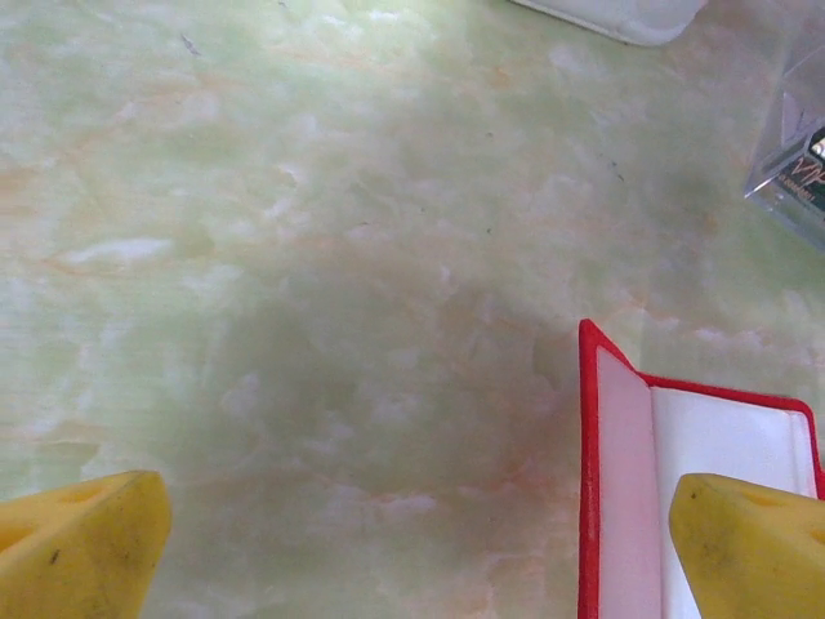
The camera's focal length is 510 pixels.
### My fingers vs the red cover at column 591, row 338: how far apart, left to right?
49 millimetres right

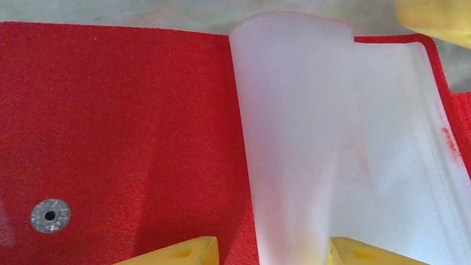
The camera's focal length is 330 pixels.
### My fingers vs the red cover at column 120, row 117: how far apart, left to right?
46 millimetres left

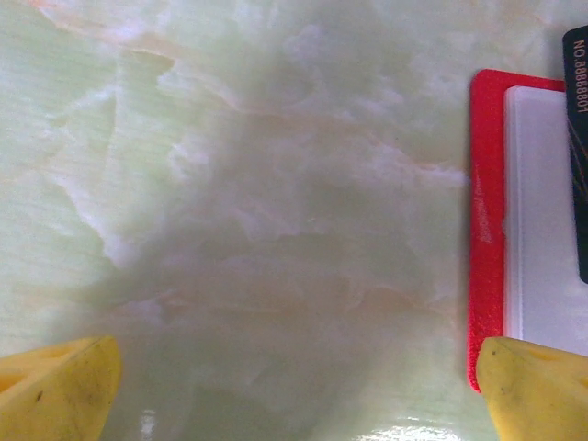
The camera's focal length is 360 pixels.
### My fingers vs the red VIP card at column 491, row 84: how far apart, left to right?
65 millimetres right

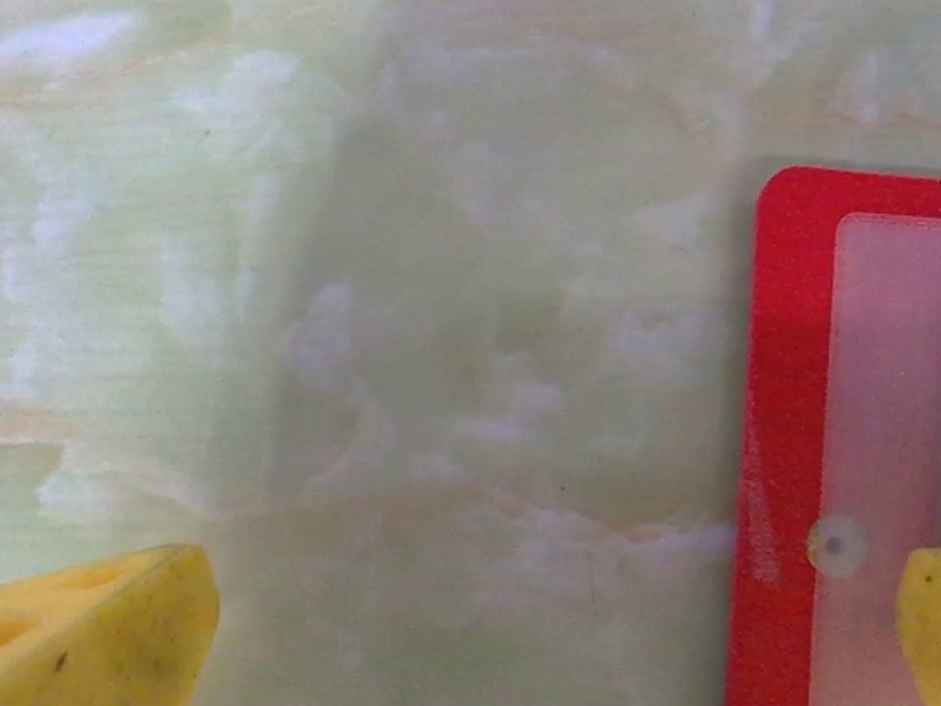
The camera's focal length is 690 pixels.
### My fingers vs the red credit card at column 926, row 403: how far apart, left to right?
57 millimetres right

